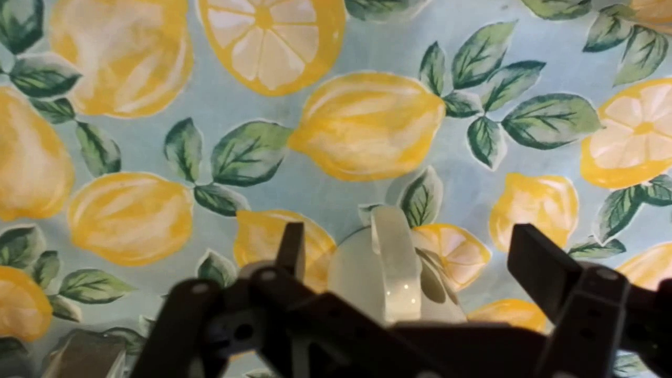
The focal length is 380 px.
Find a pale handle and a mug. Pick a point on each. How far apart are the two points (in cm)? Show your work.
Pale handle: at (390, 231), depth ≈ 19.4 cm
Mug: at (390, 294), depth ≈ 18.2 cm
Offset across the image ≈ 2.8 cm
Depth offset = 19.4 - 18.2 = 1.2 cm
Total distance = sqrt(offset across the image^2 + depth offset^2) = sqrt(2.8^2 + 1.2^2) = 3.0 cm
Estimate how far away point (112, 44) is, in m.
0.199
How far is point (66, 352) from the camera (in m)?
0.300
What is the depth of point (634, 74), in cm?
21.5
